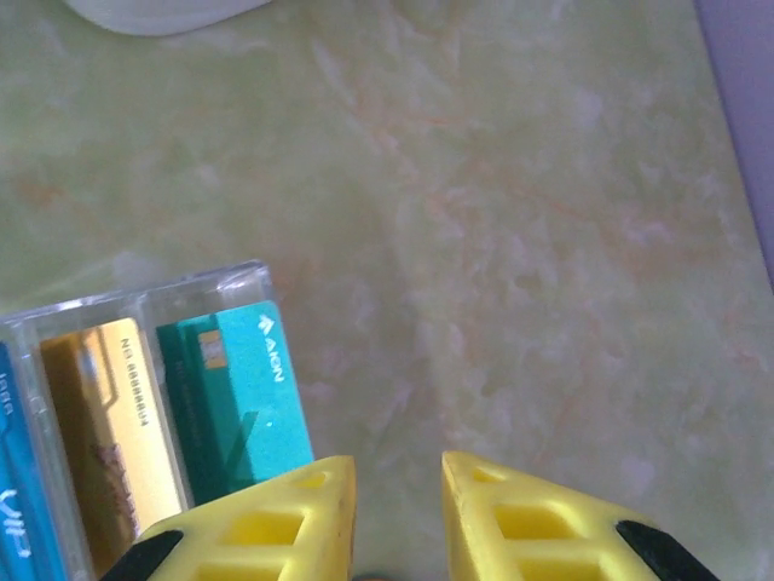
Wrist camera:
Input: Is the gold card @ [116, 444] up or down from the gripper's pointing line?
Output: Down
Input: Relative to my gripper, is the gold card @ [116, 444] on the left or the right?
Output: Left
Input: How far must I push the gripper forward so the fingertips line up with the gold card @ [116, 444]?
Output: Approx. 3.6 cm
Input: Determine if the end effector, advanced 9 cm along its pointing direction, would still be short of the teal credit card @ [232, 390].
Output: Nope
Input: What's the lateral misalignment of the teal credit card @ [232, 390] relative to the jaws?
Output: 4.6 cm left
